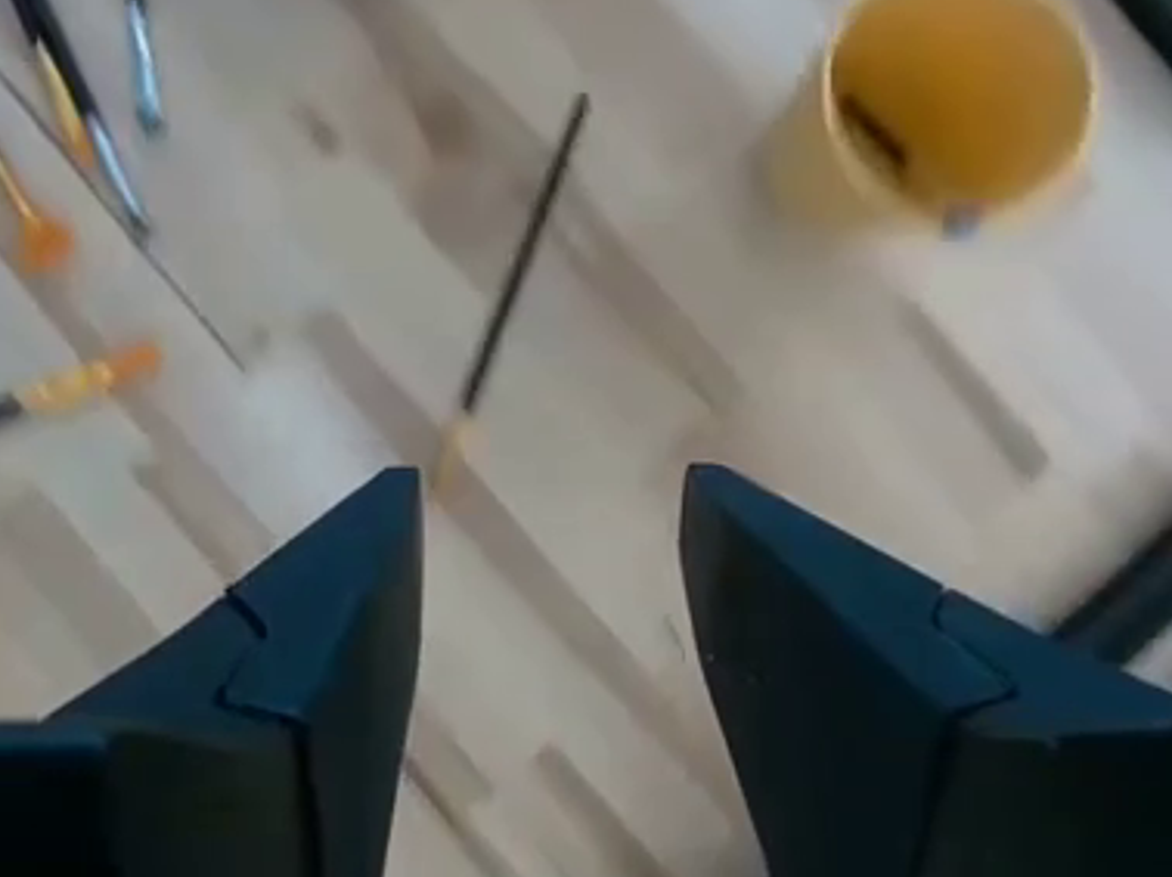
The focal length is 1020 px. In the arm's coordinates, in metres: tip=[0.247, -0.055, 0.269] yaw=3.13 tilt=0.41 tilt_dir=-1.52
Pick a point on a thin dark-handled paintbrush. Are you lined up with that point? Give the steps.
Thin dark-handled paintbrush: at (578, 122)
Going straight down, the gripper lands at: (527, 431)
Gap right in the image: about 0.019 m
Gap up in the image: about 0.121 m
Image right, in the arm's axes = (cos(yaw), sin(yaw)) = (cos(3.13), sin(3.13)) = (-1.000, 0.012)
Image up, in the arm's axes = (-sin(yaw), cos(yaw)) = (-0.012, -1.000)
Move = gap right * image right + gap up * image up = 0.019 * (-1.000, 0.012) + 0.121 * (-0.012, -1.000) = (-0.020, -0.121) m
Goal = tip + move = (0.247, -0.055) + (-0.020, -0.121) = (0.227, -0.176) m
Length of the move = sqrt((-0.020)^2 + (-0.121)^2) = 0.123 m
Lined up (within 0.02 m)? 0.123 >= 0.02, so no
